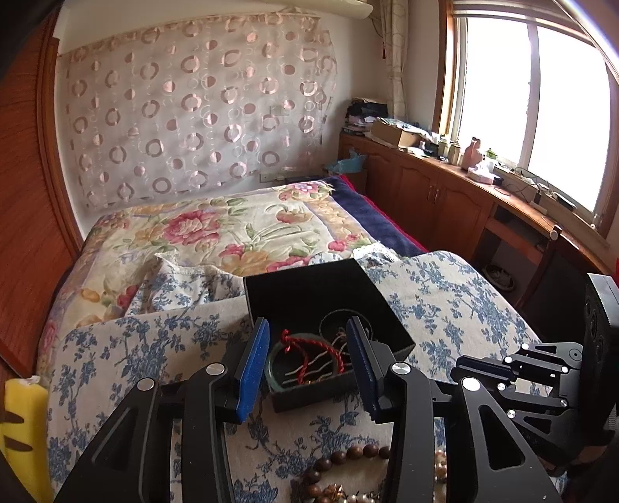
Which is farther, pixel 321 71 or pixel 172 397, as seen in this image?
pixel 321 71

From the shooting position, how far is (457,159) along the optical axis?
4.380 feet

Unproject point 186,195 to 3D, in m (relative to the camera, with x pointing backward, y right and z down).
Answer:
(-1.779, -1.016, -0.473)

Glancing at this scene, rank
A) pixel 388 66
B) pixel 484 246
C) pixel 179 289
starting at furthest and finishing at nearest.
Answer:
pixel 388 66
pixel 484 246
pixel 179 289

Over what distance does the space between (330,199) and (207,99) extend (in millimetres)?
1255

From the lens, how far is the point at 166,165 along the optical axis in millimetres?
1567

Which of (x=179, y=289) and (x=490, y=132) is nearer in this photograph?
(x=179, y=289)

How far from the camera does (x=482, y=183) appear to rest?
3.491 ft

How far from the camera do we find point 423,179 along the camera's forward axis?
137.1 cm

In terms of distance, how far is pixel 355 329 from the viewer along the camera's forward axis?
3.92 inches

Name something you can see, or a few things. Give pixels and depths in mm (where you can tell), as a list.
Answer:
- dark bangle (340,322)
- black open box (309,286): 264 mm
- wooden bead bracelet (348,455)
- green jade bangle (275,373)
- floral bed (231,227): 984 mm
- red cord bracelet (305,355)

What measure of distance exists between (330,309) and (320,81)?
2.06 m

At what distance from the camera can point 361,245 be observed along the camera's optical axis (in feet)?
2.98

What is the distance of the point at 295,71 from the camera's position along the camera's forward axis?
1.55 meters

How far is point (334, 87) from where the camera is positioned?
1.75 meters

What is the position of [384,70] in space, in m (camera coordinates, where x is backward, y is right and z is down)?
(-1.674, 0.690, -1.682)

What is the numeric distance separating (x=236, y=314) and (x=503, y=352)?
0.36m

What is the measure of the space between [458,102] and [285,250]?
1.81m
